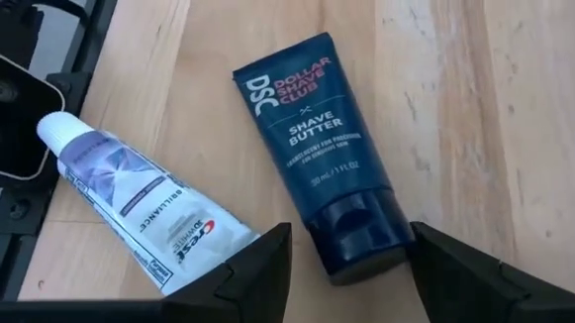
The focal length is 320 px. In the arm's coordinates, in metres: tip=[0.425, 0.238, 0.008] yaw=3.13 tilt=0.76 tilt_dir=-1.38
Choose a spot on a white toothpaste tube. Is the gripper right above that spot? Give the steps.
White toothpaste tube: at (148, 214)
Where the gripper would land: (348, 235)
Error right in the picture ≈ -0.068 m
Error up in the picture ≈ 0.007 m
Picture right, in the arm's axes = (cos(yaw), sin(yaw)) = (cos(3.13), sin(3.13)) = (-1.000, 0.012)
Picture up, in the arm's axes = (-sin(yaw), cos(yaw)) = (-0.012, -1.000)
Move = error right × picture right + error up × picture up = -0.068 × (-1.000, 0.012) + 0.007 × (-0.012, -1.000) = (0.068, -0.008) m
New position = tip + move = (0.425, 0.238) + (0.068, -0.008) = (0.493, 0.230) m
Distance to move = √(0.068² + (-0.008)²) = 0.068 m
Lined up (within 0.02 m)? 0.068 ≥ 0.02, so no
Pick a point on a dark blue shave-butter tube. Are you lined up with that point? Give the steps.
Dark blue shave-butter tube: at (316, 139)
Where the gripper would land: (348, 235)
Error right in the picture ≈ -0.007 m
Error up in the picture ≈ 0.027 m
Picture right, in the arm's axes = (cos(yaw), sin(yaw)) = (cos(3.13), sin(3.13)) = (-1.000, 0.012)
Picture up, in the arm's axes = (-sin(yaw), cos(yaw)) = (-0.012, -1.000)
Move = error right × picture right + error up × picture up = -0.007 × (-1.000, 0.012) + 0.027 × (-0.012, -1.000) = (0.007, -0.027) m
New position = tip + move = (0.425, 0.238) + (0.007, -0.027) = (0.432, 0.211) m
Distance to move = √(0.007² + (-0.027)²) = 0.028 m
Lined up (within 0.02 m)? 0.028 ≥ 0.02, so no
